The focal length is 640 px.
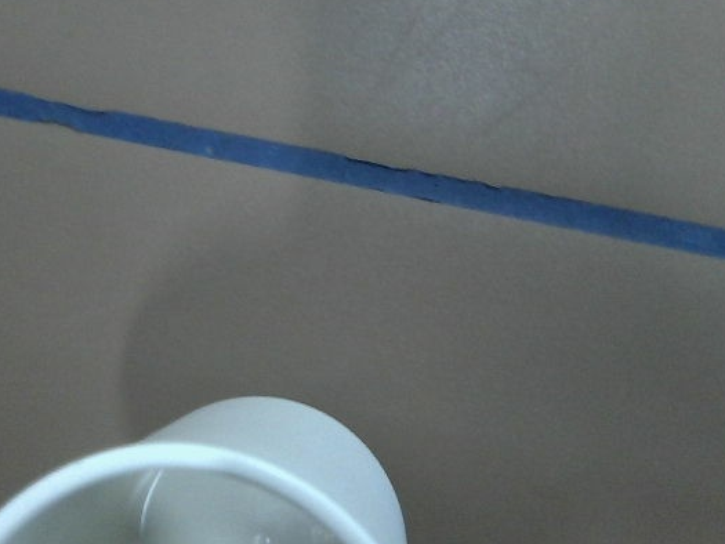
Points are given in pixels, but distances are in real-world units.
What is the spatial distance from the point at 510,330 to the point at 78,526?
5.71 inches

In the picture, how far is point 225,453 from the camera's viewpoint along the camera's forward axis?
15.2 cm

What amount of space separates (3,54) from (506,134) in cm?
18.6

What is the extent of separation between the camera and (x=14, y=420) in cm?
22.7

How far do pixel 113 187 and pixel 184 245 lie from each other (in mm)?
34

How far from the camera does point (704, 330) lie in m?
0.22

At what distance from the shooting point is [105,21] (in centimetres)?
23.0

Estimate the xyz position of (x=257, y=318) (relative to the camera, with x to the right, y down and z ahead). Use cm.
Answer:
(-3.7, 1.6, 22.4)

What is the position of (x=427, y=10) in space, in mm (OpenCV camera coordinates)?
(23, -94, 227)

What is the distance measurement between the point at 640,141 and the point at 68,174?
0.20 meters

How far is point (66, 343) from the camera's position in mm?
227

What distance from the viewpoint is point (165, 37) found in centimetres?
22.9

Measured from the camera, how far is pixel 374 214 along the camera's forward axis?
22.4 centimetres

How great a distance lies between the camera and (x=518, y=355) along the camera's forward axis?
8.71 inches

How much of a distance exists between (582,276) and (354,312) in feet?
0.26

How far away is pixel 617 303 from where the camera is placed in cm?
22.0

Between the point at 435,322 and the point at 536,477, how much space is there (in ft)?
0.20

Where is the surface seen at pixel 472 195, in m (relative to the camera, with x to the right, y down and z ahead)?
(0.039, -0.027, 0.223)
